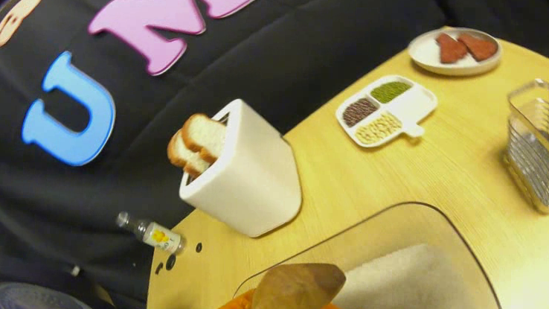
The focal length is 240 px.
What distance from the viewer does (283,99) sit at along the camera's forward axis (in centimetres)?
61.0

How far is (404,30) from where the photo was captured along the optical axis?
56.7 centimetres

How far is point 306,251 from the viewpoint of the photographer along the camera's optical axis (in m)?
0.31

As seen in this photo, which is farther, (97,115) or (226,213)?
(97,115)

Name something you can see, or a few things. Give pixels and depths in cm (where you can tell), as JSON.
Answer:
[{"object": "wooden spoon", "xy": [289, 307], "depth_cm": 8.0}, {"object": "rice", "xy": [407, 300]}]

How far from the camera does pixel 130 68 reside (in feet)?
1.52

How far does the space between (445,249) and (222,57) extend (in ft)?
1.92

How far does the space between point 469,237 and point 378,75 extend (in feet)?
1.44

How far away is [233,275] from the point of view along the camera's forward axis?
375 mm

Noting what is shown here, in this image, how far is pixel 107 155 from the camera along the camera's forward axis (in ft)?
1.81

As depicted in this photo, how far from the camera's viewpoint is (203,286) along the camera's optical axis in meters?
0.41

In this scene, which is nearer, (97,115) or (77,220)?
(97,115)

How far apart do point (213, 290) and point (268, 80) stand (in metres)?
0.55

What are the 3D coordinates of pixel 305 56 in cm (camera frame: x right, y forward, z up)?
(7.8, 56.3, 28.7)

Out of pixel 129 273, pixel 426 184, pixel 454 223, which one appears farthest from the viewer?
pixel 129 273

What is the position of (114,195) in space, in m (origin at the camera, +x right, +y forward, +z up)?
(-0.501, 0.613, -0.126)

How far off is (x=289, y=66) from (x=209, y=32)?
22.0cm

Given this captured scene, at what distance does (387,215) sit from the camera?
26.9 cm
